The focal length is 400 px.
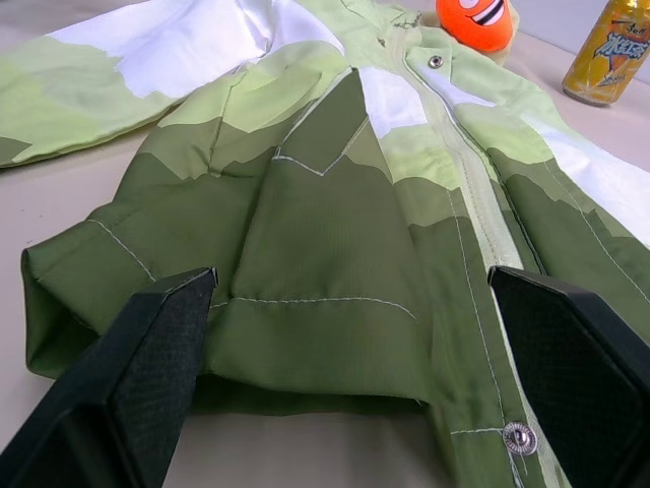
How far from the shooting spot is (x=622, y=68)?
356mm

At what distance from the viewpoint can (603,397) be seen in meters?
0.062

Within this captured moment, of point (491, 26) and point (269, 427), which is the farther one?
point (491, 26)

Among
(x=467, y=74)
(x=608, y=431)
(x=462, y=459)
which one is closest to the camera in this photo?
(x=608, y=431)

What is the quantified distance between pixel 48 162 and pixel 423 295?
0.575 feet

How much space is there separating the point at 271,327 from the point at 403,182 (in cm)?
11.2

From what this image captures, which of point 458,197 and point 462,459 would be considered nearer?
point 462,459

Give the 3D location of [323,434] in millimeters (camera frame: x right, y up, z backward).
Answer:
(1, -54, -113)

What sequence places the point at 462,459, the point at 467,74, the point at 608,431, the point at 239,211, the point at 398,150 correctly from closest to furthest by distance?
1. the point at 608,431
2. the point at 462,459
3. the point at 239,211
4. the point at 398,150
5. the point at 467,74

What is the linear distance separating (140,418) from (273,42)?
0.261 meters

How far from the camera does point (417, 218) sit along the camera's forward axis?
0.172 metres

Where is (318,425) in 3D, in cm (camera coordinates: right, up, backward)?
(0.0, -5.2, -11.5)

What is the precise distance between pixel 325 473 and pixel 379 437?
19 millimetres

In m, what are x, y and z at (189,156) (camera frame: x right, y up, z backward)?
(-0.053, 0.036, -0.163)

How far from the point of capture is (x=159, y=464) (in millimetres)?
68

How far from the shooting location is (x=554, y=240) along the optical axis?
169mm

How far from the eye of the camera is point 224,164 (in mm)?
166

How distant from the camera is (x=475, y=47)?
383 millimetres

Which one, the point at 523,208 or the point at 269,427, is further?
the point at 523,208

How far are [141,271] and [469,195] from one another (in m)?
0.144

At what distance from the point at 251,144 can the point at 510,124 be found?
16.3cm

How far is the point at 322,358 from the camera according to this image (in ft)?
0.300

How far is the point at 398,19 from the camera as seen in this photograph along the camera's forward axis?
37.4 cm
